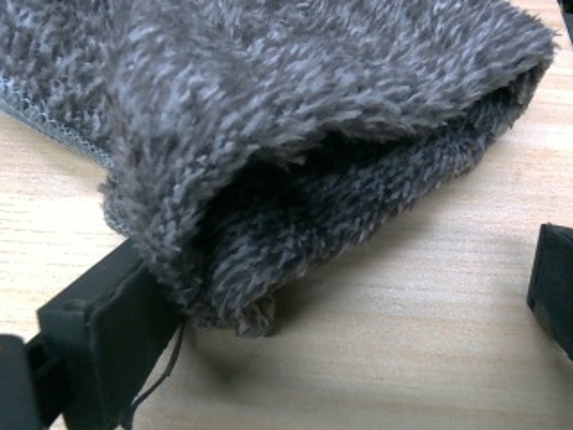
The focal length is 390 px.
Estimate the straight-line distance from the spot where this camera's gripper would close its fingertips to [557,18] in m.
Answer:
0.12

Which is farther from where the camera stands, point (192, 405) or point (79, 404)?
point (192, 405)

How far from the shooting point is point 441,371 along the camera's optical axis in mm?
87

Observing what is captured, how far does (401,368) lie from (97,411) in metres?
0.06

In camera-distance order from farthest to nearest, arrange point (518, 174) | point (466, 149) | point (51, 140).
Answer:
point (51, 140) → point (518, 174) → point (466, 149)

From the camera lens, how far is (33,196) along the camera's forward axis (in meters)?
0.12

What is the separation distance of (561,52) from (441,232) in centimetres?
8.9

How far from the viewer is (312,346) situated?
0.304ft

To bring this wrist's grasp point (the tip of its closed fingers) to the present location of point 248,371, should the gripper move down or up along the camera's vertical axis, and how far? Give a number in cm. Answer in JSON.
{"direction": "down", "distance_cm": 3.0}

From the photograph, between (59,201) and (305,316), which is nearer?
(305,316)

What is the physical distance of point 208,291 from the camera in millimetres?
68

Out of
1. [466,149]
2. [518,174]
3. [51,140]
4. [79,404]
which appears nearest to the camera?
[79,404]

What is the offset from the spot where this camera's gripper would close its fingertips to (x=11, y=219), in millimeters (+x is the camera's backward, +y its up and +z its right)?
(-8, 5, -98)

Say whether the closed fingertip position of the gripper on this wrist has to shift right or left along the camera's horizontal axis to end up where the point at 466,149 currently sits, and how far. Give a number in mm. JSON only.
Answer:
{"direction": "right", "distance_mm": 21}

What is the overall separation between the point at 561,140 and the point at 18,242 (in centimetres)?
16.3

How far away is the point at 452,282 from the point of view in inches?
3.78

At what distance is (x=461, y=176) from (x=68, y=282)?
0.11 m

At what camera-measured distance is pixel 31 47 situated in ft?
0.34

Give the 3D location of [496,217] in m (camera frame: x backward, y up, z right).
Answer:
(-0.103, -0.001, 0.059)

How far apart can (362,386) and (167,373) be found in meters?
0.04

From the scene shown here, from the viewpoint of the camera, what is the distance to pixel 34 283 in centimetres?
10.9

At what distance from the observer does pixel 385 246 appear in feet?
0.34

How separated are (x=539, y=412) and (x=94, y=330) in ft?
0.29

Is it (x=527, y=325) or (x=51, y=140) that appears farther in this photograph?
(x=51, y=140)

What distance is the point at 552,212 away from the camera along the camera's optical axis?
102 millimetres

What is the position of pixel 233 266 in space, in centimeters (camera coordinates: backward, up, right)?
(-6.7, -0.9, -0.9)

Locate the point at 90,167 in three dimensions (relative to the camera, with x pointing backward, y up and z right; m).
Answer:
(-0.126, 0.015, -0.060)
